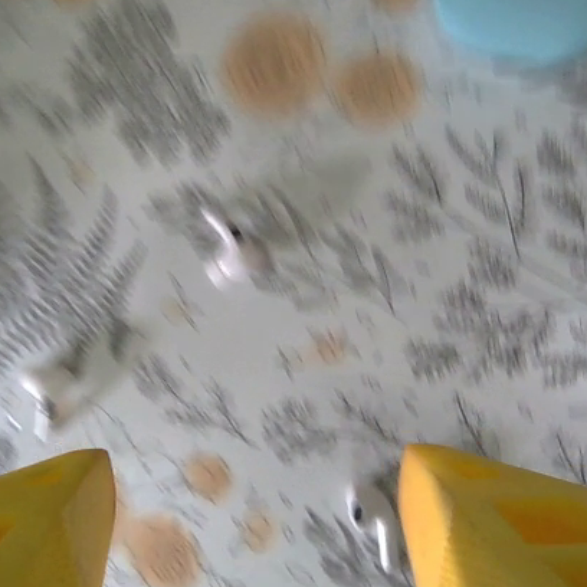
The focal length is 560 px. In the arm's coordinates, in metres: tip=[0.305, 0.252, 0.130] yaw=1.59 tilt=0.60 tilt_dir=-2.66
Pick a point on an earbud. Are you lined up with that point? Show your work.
Earbud: pixel (371, 515)
Going straight down, the gripper lands at: (347, 384)
Offset right in the image ≈ 0.007 m
Offset up in the image ≈ -0.046 m
Image right, in the arm's axes = (cos(yaw), sin(yaw)) = (cos(1.59), sin(1.59)) = (-0.019, 1.000)
Image up, in the arm's axes = (-sin(yaw), cos(yaw)) = (-1.000, -0.019)
Move = offset right * image right + offset up * image up = 0.007 * (-0.019, 1.000) + (-0.046) * (-1.000, -0.019) = (0.046, 0.008) m
Goal = tip + move = (0.305, 0.252) + (0.046, 0.008) = (0.351, 0.260) m
Distance to move = sqrt(0.046^2 + 0.008^2) = 0.047 m
Lined up (within 0.02 m)? 0.047 >= 0.02, so no
